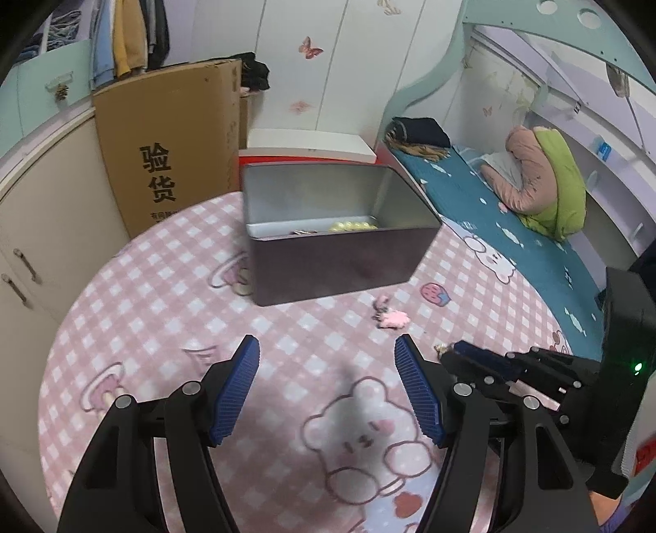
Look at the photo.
**Between the point at 345,433 and the point at 193,239, how much farther out is the latter (centimeters)?**
The point at 193,239 sits deeper in the scene than the point at 345,433, by 8.0 cm.

**distance from camera to the point at 246,409 (centimeters)?**
From the viewpoint of this photo, the point at 246,409 is 13.8 cm away.

**Is the point at 249,249 out past 30 cm from the camera?**
No.

**Estimate depth: the point at 370,445. [centimeters]**
From the viewpoint of this photo, the point at 370,445 is 13.5 cm away.

**Estimate how far from the lens the point at 222,71 is. [centimeters]**
The camera is separated from the point at 222,71 by 46.7 cm.

**How far does the camera sit from the point at 200,385 (centimeters)?**
The point at 200,385 has a depth from the camera of 7.4 cm.

